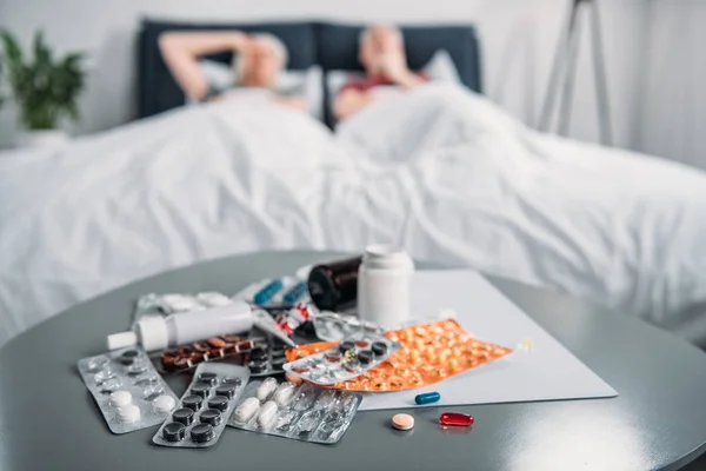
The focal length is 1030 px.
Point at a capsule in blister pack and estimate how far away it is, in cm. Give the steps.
Location: (295, 411)
Edges: (235, 408), (354, 415)
Size in pixels = √((354 - 235)² + (415 - 408)²) = 119 px
True size ≈ 8.7 cm
Depth = focal length · true size / size in pixels = 1030 · 8.7 / 119 = 75.3 cm
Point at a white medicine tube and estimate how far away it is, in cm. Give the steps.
Location: (185, 327)
Edges: (108, 342), (253, 314)
Size in pixels = √((253 - 108)² + (342 - 314)²) = 148 px
True size ≈ 12.3 cm
Depth = focal length · true size / size in pixels = 1030 · 12.3 / 148 = 85.6 cm
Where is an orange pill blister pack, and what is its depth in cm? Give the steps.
Location: (418, 357)
Edges: (288, 359), (507, 347)
Size in pixels = √((507 - 288)² + (359 - 347)²) = 219 px
True size ≈ 17.8 cm
Depth = focal length · true size / size in pixels = 1030 · 17.8 / 219 = 83.7 cm
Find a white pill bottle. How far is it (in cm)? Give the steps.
Location: (385, 285)
Edges: (384, 326), (385, 245)
Size in pixels = √((385 - 384)² + (326 - 245)²) = 81 px
True size ≈ 7.2 cm
Depth = focal length · true size / size in pixels = 1030 · 7.2 / 81 = 91.6 cm
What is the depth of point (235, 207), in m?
1.30
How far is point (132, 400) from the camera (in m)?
0.77
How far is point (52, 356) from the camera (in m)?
0.85
